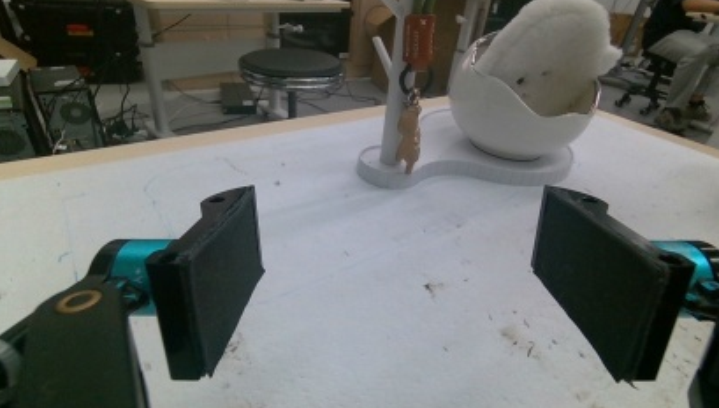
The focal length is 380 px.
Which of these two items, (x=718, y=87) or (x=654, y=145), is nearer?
(x=654, y=145)

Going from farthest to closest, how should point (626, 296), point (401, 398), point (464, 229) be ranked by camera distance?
point (464, 229)
point (401, 398)
point (626, 296)

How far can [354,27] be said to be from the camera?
271.6 cm

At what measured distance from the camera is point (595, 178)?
1.291ft

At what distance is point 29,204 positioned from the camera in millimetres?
260

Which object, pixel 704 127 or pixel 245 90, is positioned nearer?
pixel 245 90

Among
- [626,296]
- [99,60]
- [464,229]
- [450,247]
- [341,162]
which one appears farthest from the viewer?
[99,60]

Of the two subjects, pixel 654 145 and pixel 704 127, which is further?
pixel 704 127

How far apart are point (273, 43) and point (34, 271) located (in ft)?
6.100

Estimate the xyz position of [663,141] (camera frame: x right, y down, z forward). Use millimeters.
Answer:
(417, -86, 514)

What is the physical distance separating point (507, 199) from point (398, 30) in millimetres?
168

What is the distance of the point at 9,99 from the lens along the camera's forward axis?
3.654 ft

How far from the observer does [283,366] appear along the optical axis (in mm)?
178

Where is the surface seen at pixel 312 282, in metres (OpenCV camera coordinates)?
(-0.028, 0.046, 0.226)

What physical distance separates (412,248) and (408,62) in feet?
0.453

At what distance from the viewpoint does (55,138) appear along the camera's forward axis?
1314 millimetres

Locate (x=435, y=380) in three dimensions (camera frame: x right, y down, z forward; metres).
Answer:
(0.036, 0.084, 0.180)

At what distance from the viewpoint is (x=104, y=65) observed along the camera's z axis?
2250 millimetres

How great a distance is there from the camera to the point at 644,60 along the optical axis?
3356mm

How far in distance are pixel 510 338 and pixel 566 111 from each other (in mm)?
279

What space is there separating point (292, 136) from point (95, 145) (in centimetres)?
135.9

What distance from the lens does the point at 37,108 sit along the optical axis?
4.124 feet

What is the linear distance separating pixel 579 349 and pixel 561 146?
20.3 cm
